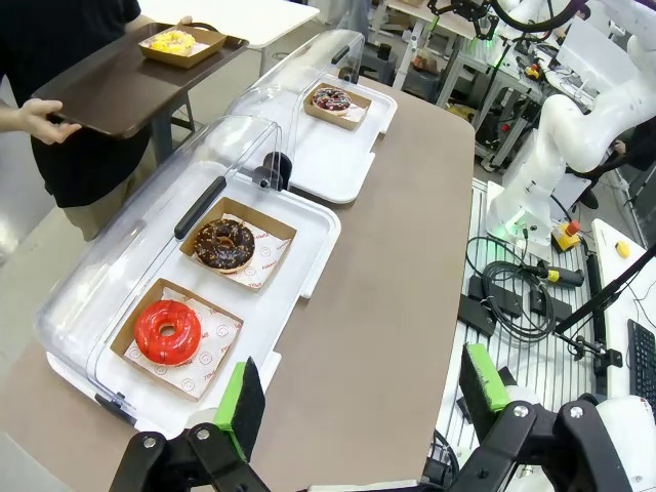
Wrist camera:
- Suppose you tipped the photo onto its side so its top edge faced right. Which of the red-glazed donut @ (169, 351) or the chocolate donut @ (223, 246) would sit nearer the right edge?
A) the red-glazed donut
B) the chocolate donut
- B
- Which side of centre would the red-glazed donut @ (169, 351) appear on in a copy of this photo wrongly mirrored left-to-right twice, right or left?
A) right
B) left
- B
